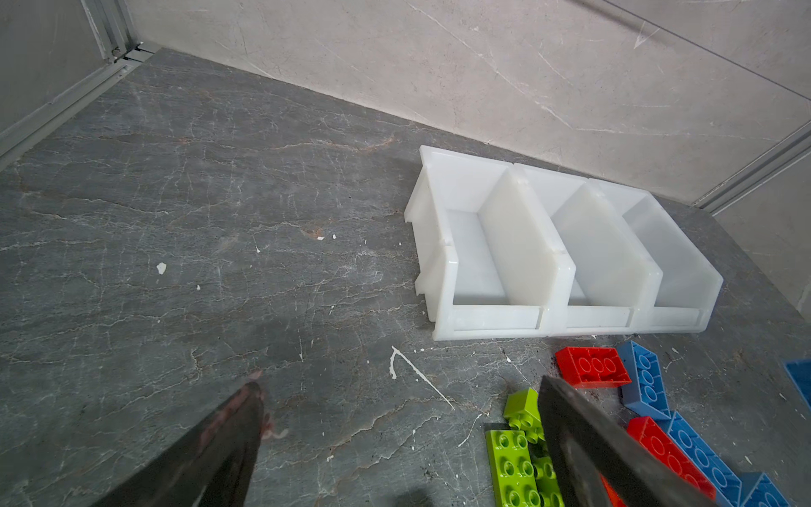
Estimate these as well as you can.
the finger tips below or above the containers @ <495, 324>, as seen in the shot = Below.
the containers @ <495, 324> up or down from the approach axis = Down.
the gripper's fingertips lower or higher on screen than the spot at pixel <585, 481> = Higher.
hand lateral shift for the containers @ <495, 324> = Right: 83 millimetres.
